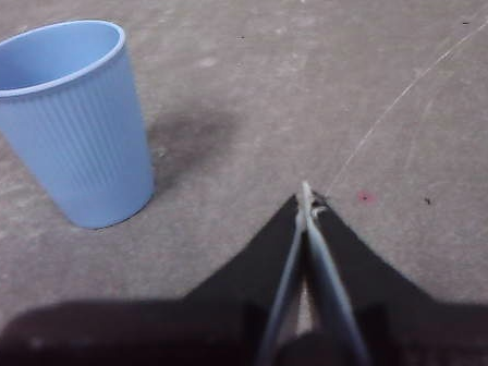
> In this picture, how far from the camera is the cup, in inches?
around 9.7 in
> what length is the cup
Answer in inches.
around 4.8 in
